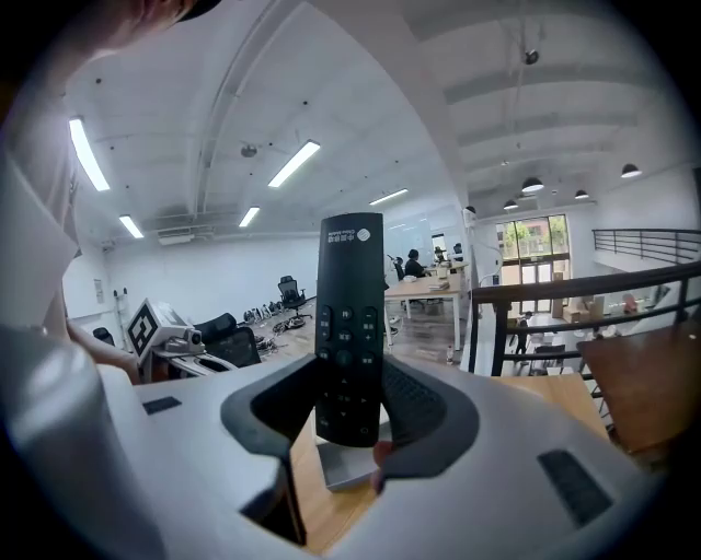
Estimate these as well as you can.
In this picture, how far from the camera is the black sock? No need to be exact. I don't see a black sock.
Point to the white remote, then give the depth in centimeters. I don't see the white remote anywhere in the frame.
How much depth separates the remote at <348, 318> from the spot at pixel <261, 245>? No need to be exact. 523 cm
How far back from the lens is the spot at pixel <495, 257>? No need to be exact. 517 cm
